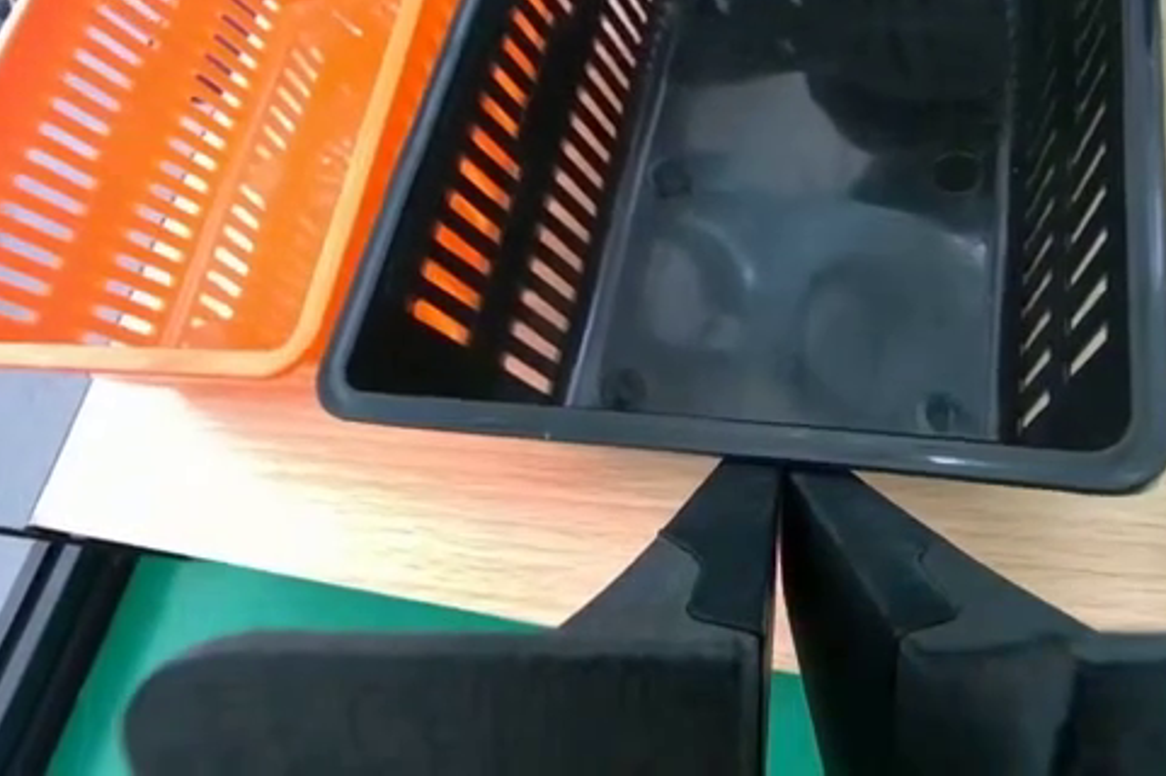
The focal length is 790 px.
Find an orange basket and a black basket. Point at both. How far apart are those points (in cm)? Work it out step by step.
Orange basket: pixel (151, 190), depth ≈ 19.9 cm
Black basket: pixel (772, 231), depth ≈ 16.9 cm
Gap in the image plane ≈ 15.7 cm
Depth gap = 19.9 - 16.9 = 3.0 cm
Total distance = sqrt(gap in the image plane^2 + depth gap^2) = sqrt(15.7^2 + 3.0^2) = 16.0 cm
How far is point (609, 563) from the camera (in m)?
0.152
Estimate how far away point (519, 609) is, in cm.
15.3
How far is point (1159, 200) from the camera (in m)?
0.093
